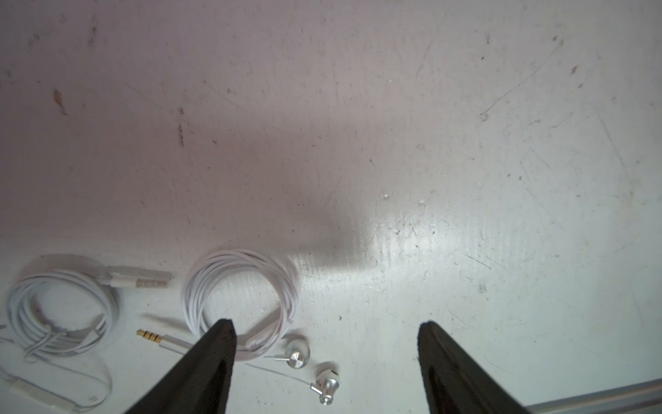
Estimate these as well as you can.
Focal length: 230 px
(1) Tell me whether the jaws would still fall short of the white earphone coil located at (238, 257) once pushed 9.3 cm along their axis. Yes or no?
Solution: No.
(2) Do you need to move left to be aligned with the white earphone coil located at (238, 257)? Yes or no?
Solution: Yes.
